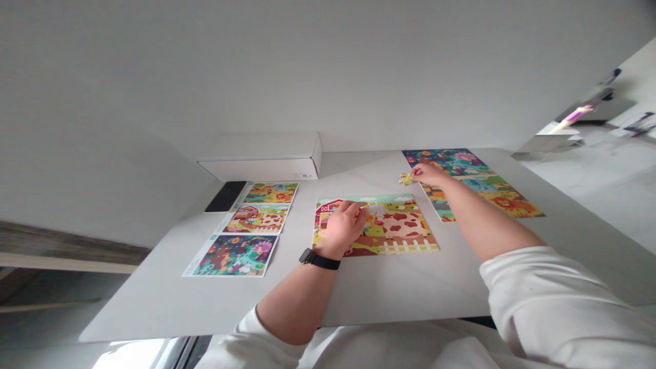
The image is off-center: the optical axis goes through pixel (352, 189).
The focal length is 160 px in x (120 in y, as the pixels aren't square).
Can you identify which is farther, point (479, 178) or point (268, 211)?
point (479, 178)

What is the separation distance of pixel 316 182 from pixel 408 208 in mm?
334

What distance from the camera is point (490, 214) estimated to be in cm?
31.4

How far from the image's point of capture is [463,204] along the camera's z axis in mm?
355

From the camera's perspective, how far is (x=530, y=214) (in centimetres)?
49.5

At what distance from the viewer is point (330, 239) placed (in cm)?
35.5

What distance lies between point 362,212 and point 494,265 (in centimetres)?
26.5

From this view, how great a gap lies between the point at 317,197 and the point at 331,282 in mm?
312

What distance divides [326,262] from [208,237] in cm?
35.7

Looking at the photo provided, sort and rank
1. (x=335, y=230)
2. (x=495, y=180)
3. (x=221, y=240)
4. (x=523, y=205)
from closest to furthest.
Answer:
(x=335, y=230), (x=221, y=240), (x=523, y=205), (x=495, y=180)

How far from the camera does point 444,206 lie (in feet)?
1.663

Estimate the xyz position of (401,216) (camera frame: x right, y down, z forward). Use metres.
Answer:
(0.144, 0.106, 0.477)

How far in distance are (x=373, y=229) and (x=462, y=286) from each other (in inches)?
9.53

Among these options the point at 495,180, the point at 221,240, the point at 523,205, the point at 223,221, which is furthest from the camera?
the point at 495,180

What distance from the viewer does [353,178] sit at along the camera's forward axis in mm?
605

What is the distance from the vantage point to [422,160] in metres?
0.693

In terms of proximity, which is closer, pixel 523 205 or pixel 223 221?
pixel 223 221

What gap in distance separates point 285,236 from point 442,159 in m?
0.720

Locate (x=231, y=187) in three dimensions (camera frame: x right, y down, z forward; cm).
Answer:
(-42.3, -1.1, 56.6)

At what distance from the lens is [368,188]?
56.7 cm

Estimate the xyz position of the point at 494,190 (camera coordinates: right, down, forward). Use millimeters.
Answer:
(498, 4, 567)

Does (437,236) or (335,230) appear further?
(437,236)

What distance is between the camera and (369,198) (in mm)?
530
